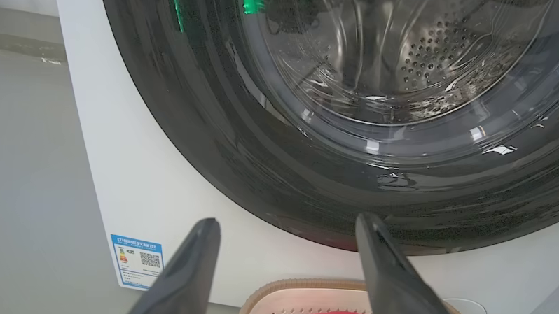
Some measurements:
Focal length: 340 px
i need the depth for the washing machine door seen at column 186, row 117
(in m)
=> About 0.299 meters.
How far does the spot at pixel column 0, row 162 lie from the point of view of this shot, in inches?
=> About 25.7 inches.
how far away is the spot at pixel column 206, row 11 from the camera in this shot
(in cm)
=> About 26.4 centimeters.
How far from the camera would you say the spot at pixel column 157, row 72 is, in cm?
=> About 27.9 centimeters.
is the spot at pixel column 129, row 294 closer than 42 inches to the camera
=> Yes.
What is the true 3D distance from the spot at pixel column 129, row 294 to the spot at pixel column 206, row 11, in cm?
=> About 41.3 centimeters.
